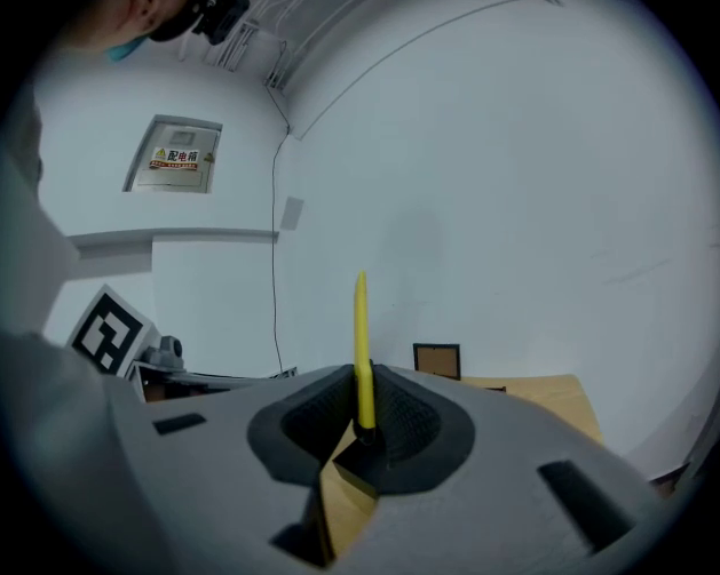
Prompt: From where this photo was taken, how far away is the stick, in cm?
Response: Around 11.2 cm.

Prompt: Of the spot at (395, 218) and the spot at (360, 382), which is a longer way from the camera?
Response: The spot at (395, 218) is the farther one.

